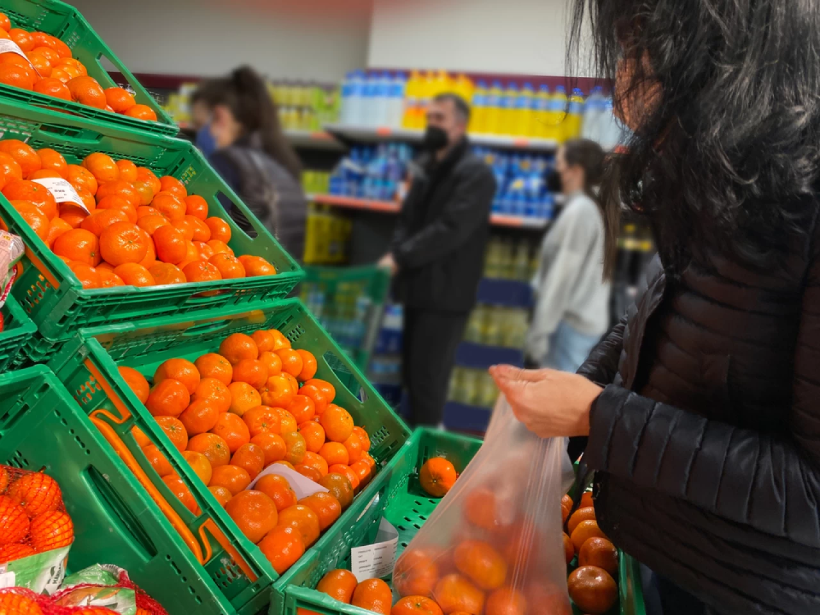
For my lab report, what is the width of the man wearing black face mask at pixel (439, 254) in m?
0.41 m
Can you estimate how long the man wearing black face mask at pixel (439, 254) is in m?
1.50 m
